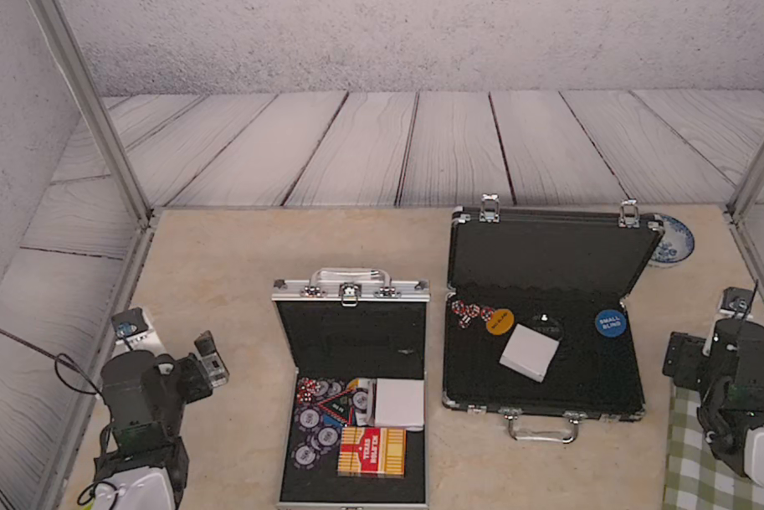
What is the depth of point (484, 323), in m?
1.046
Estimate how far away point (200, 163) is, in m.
1.195
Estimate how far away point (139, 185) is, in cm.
122.1
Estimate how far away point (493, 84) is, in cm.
107.1
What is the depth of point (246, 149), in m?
1.166
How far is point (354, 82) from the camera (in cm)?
106.4
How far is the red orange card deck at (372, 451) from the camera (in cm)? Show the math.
True size: about 9.4 cm
Opposite edges: (338, 451), (406, 451)
Size in the image = 406 - 338 = 68 px
Focal length: about 630 px
Depth = focal length * true size / size in the image = 630 * 9.4 / 68 = 87.1 cm
